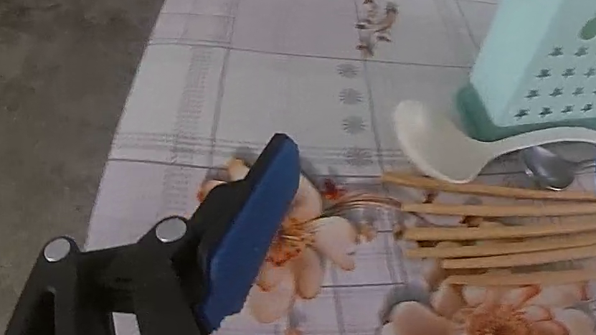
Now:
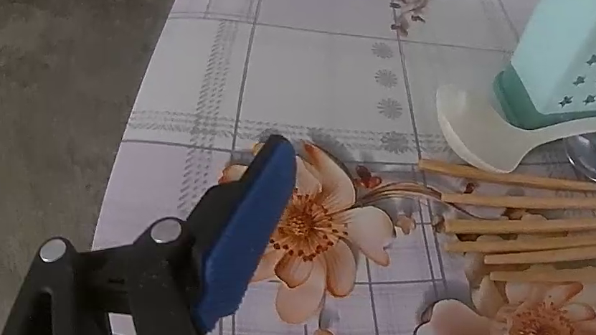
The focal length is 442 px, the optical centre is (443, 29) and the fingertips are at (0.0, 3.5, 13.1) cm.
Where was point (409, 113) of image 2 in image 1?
[372, 129]
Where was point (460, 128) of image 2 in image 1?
[419, 142]
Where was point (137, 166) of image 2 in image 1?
[123, 184]
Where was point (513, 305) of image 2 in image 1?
[471, 306]
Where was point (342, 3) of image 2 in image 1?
[310, 26]
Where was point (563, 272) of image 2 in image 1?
[520, 275]
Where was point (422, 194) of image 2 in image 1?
[383, 204]
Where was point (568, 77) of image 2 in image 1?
[520, 91]
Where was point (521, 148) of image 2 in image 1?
[479, 159]
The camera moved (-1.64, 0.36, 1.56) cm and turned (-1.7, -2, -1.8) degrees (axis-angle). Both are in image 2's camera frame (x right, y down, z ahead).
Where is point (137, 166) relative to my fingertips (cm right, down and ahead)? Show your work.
In image 1: (123, 184)
Lens distortion: too large to triangulate
Estimated depth ≈ 16.6 cm
Right of the camera ≈ -14.6 cm
Down from the camera ≈ 6.6 cm
From the fingertips = (right, down, depth) − fingertips = (-14.6, 6.6, 16.6) − (0.0, 3.5, 13.1) = (-14.6, 3.1, 3.5) cm
Between the fingers? no
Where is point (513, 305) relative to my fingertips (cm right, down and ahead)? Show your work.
In image 1: (471, 306)
Lens distortion: too large to triangulate
Estimated depth ≈ 17.3 cm
Right of the camera ≈ 3.3 cm
Down from the camera ≈ 12.7 cm
From the fingertips = (right, down, depth) − fingertips = (3.3, 12.7, 17.3) − (0.0, 3.5, 13.1) = (3.3, 9.2, 4.2) cm
Between the fingers? no
